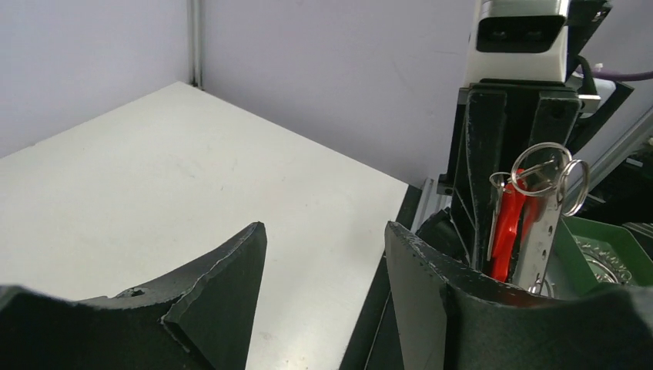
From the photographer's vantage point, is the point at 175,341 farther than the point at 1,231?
No

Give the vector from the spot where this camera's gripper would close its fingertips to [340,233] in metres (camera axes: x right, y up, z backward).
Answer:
(0.021, -0.069, -0.505)

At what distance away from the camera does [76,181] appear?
1.964ft

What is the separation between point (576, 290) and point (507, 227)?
0.665 m

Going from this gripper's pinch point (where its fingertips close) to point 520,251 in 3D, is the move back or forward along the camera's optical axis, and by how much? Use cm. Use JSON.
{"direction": "forward", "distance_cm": 4.2}

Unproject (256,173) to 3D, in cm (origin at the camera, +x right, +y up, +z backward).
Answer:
(-16.2, 3.3, -72.3)

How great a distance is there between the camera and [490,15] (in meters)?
0.183

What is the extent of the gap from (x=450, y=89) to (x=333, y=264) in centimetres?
44.5

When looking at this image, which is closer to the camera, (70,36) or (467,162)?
(467,162)

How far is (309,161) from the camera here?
2.605 ft

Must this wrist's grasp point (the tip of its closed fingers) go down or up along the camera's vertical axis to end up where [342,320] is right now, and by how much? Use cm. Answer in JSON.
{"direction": "down", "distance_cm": 18.9}

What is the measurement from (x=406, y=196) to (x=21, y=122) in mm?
785

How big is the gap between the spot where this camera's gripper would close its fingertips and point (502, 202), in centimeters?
11.2

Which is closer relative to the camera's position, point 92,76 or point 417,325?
point 417,325

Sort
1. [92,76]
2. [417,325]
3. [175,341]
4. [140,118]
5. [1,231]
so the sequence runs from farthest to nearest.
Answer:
1. [140,118]
2. [92,76]
3. [1,231]
4. [417,325]
5. [175,341]

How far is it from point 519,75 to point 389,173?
699 mm

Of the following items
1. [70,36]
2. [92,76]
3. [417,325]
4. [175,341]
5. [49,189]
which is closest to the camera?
[175,341]

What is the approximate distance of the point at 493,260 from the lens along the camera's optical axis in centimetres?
19.2

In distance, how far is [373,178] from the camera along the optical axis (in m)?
0.802

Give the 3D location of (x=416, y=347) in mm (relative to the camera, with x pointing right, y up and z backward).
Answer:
(25, -47, -98)

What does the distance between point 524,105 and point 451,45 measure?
0.547m

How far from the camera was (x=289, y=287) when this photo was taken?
546mm

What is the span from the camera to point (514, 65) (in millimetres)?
194

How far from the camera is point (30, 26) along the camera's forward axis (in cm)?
56.0

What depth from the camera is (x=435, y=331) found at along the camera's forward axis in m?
0.081

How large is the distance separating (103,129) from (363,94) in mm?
584

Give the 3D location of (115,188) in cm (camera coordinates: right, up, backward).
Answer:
(-39.4, 0.0, -60.7)
